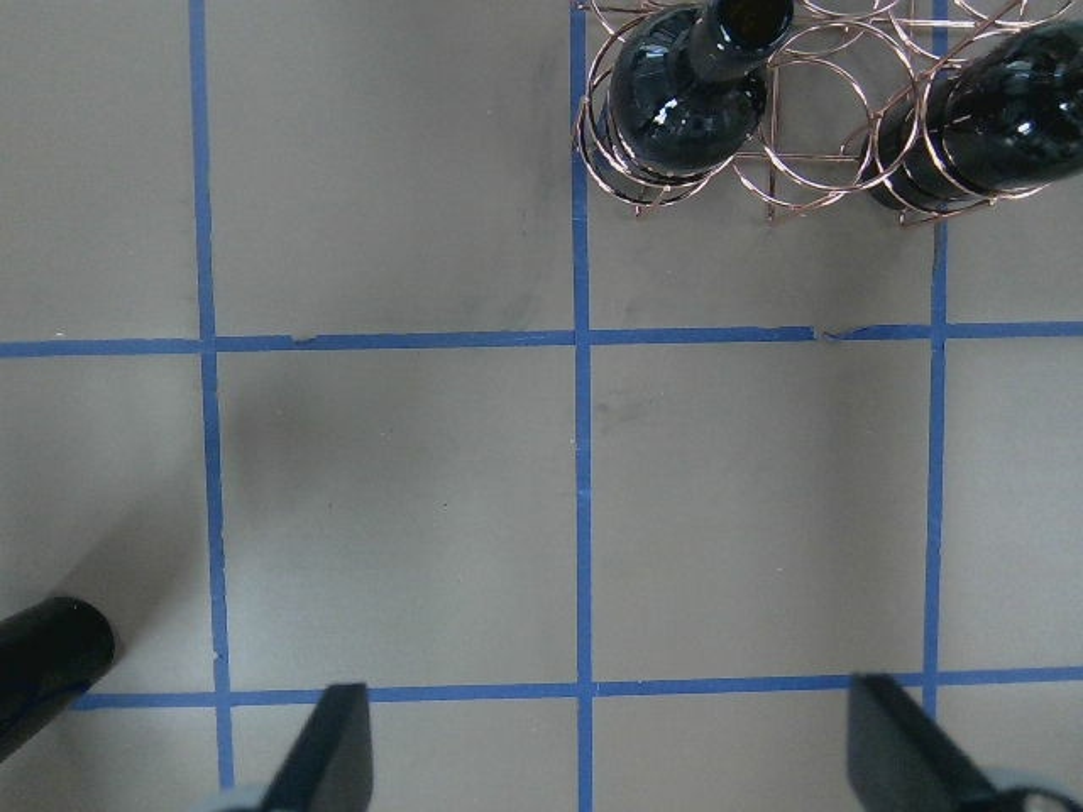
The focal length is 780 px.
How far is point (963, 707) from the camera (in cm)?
54.3
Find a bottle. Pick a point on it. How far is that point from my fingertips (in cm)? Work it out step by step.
Where the fingertips would meet: at (604, 694), depth ≈ 16.0 cm
Bottle: at (1006, 110), depth ≈ 35.5 cm
Forward = object depth − fingertip depth = 35.5 − 16.0 = 19.5 cm
Right of the fingertips ≈ 19.6 cm
Down from the fingertips ≈ -19.2 cm
Straight-line distance = √(forward² + right² + down²) = √(19.5² + 19.6² + (-19.2)²) = 33.7 cm
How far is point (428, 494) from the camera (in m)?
0.521
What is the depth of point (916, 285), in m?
0.519
